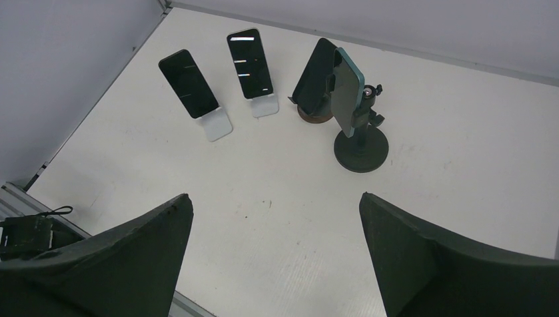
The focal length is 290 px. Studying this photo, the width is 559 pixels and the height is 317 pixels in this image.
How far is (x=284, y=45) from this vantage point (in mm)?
777

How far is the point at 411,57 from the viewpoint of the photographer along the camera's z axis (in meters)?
0.688

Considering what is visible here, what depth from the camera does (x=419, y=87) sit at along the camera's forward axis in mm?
648

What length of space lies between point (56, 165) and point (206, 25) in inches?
22.63

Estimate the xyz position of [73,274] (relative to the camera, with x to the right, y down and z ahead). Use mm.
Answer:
(-45, 25, 62)

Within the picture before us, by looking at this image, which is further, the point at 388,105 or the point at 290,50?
the point at 290,50

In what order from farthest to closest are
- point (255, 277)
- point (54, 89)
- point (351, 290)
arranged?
point (54, 89)
point (255, 277)
point (351, 290)

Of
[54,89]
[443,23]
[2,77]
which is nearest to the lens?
[443,23]

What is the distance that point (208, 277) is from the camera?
564mm

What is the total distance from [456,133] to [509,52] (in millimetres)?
213

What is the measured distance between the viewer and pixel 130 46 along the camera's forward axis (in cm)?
95.3

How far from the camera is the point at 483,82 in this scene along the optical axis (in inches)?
24.54

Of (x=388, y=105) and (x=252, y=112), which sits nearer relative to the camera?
(x=388, y=105)

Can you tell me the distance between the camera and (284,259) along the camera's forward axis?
1.807ft

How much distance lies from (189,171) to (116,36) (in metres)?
0.561

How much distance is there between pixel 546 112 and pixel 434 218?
1.054 feet

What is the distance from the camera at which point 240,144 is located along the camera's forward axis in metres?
0.675

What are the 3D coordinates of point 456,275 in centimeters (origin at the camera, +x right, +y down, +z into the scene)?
(4.3, 2.8, 6.8)

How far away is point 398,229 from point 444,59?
0.715 metres

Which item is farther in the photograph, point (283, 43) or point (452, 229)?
point (283, 43)

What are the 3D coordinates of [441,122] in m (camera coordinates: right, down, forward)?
(0.342, -0.076, 0.604)

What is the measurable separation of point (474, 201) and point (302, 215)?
0.322 metres

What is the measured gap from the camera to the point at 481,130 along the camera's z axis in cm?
58.0
